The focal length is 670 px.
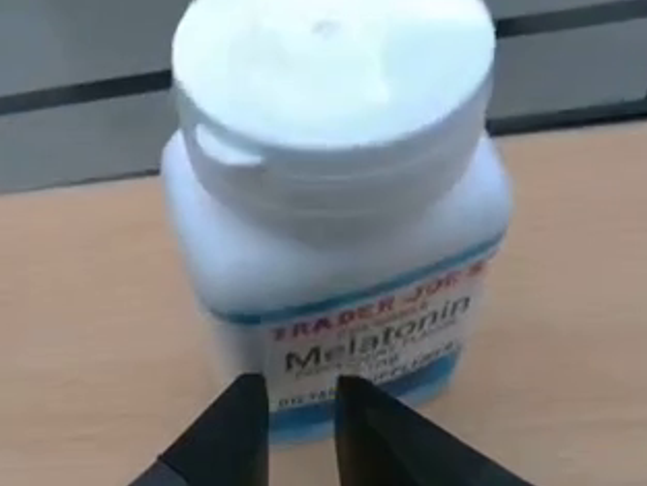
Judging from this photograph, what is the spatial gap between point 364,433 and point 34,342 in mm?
96

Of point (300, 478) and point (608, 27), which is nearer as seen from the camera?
point (300, 478)

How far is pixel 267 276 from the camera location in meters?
0.088

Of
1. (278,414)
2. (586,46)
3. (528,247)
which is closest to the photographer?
(278,414)

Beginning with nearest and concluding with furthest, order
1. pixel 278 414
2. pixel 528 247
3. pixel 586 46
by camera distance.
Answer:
1. pixel 278 414
2. pixel 528 247
3. pixel 586 46

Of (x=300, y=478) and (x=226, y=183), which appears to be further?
(x=300, y=478)

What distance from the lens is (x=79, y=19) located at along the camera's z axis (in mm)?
1702

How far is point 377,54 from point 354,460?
52 millimetres

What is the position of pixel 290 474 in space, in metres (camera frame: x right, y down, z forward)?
(-0.007, 0.046, 0.130)

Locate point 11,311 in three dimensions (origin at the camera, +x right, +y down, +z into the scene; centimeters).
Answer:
(-7.6, 1.6, 15.3)

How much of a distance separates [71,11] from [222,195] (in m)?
1.866

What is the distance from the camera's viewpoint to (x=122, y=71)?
62.15 inches

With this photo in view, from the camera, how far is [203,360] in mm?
145

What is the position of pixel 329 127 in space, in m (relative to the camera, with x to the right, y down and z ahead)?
(0.000, -0.013, 0.075)

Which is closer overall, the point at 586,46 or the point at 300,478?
the point at 300,478

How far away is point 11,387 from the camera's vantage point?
0.141 m

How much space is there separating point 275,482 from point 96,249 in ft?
0.247

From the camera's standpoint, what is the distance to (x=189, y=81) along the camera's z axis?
0.260ft

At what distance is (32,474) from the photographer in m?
0.129

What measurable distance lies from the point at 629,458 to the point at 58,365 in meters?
0.120

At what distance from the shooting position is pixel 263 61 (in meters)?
0.081

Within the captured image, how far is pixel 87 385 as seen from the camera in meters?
0.141
